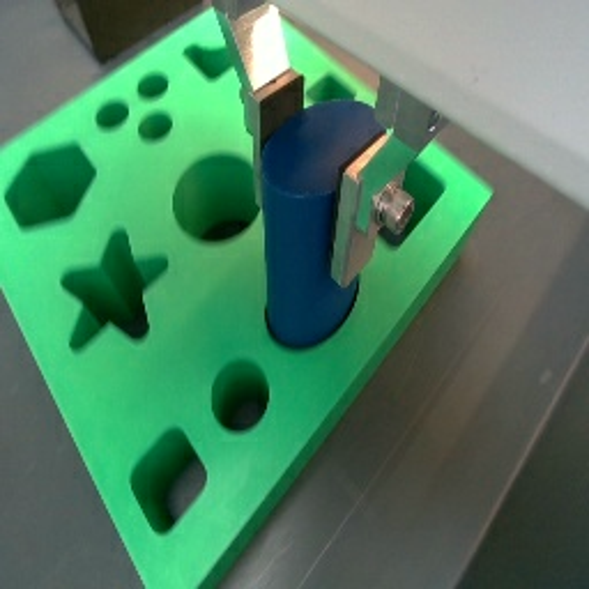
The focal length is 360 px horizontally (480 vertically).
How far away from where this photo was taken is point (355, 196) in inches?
4.35

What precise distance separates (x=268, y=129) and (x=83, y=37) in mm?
311

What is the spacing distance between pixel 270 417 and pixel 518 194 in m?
0.238

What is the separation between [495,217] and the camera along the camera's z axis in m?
0.266

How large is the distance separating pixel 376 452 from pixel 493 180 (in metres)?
0.189

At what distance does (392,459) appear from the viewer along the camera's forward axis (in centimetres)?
20.3

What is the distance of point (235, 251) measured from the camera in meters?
0.196

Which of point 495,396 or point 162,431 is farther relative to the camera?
point 495,396

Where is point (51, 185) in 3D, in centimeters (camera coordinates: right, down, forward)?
(-15.9, -5.7, 24.1)

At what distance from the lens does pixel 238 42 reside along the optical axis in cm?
11.9

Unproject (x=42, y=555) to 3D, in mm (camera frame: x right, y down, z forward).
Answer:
(-128, 101, 186)

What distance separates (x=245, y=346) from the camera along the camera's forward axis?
0.577 feet

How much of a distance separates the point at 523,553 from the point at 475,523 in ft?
0.088

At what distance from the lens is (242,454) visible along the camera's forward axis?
0.514ft

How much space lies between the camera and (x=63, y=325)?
180 mm

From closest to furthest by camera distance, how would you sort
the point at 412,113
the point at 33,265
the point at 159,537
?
the point at 412,113 → the point at 159,537 → the point at 33,265

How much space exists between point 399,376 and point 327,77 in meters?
0.160

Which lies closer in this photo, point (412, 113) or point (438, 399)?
point (412, 113)

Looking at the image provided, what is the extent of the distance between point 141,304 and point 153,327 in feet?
0.212

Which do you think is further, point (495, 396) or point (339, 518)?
point (495, 396)

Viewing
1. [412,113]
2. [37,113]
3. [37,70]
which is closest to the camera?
[412,113]

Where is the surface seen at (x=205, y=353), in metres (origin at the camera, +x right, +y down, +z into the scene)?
(-0.039, 0.020, 0.174)

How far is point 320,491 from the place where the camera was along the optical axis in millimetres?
197
